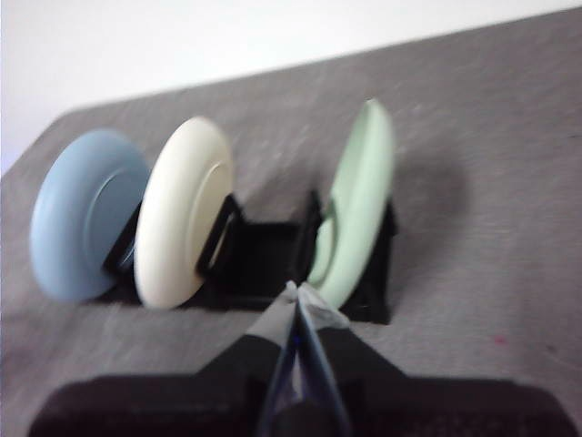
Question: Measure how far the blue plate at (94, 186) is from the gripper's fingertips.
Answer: Around 35.3 centimetres to the blue plate at (94, 186).

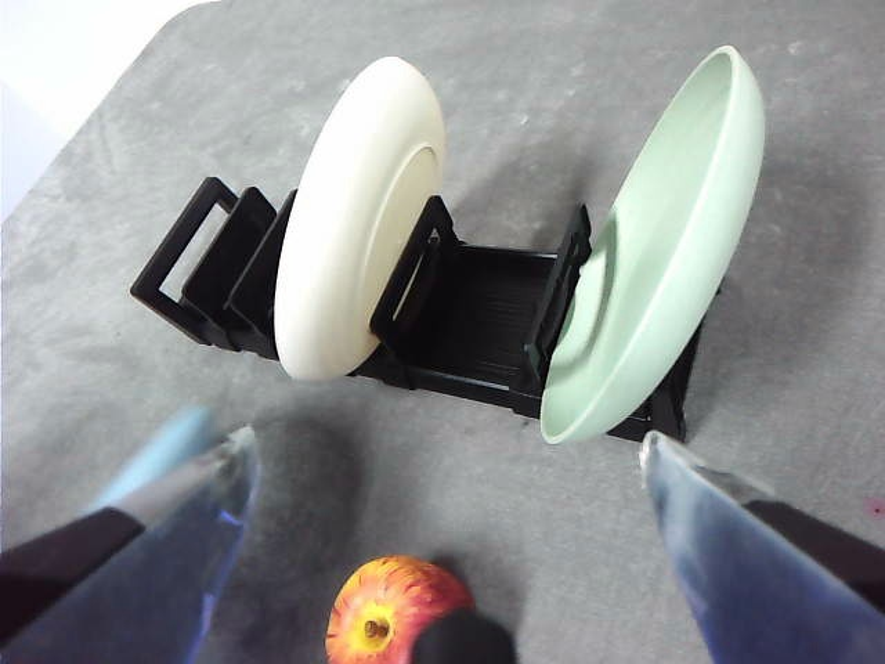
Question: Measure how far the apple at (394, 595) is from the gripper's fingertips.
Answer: Around 19.3 centimetres to the apple at (394, 595).

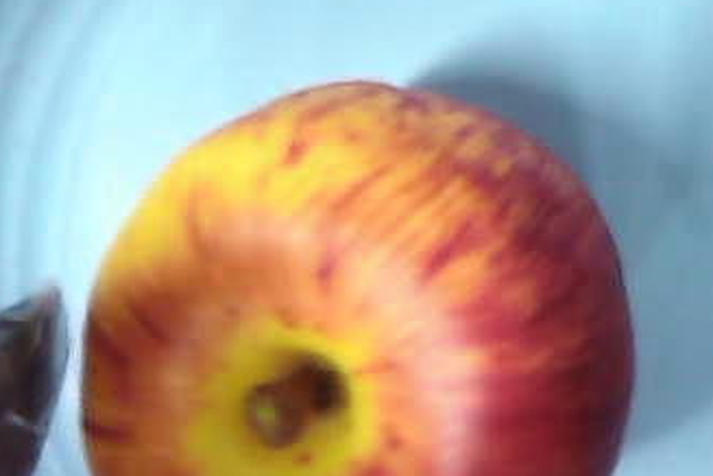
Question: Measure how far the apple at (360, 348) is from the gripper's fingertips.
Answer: Around 3.1 centimetres to the apple at (360, 348).

